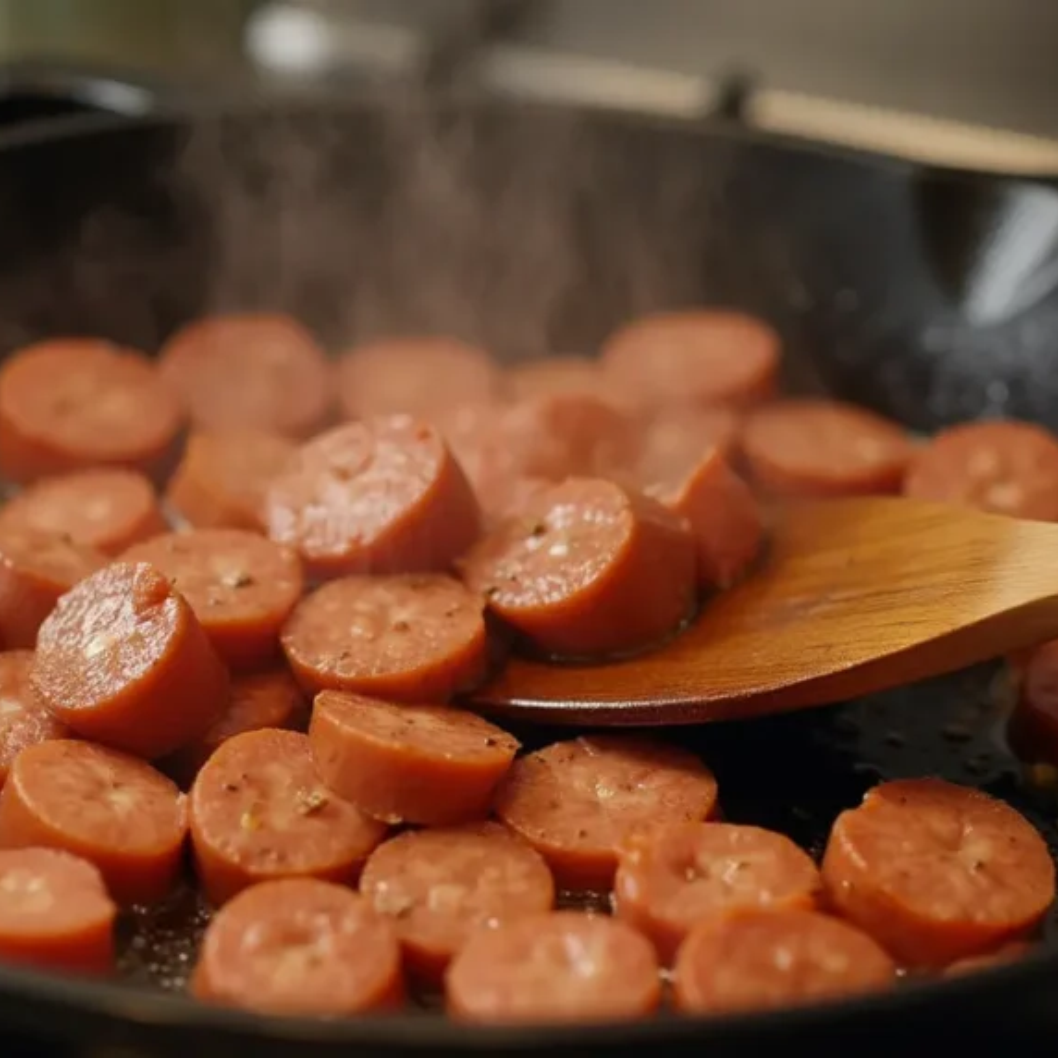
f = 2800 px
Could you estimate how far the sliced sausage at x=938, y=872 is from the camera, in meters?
I'd estimate 0.373 m.

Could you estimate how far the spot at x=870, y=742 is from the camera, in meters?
I'd estimate 0.420 m.

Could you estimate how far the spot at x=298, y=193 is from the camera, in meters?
I'd estimate 0.505 m.

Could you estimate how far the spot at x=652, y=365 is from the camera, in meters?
I'd estimate 0.494 m.

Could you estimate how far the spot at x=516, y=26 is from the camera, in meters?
I'd estimate 0.622 m.

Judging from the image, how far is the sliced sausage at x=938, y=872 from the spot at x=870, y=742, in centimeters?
About 4.9 cm.

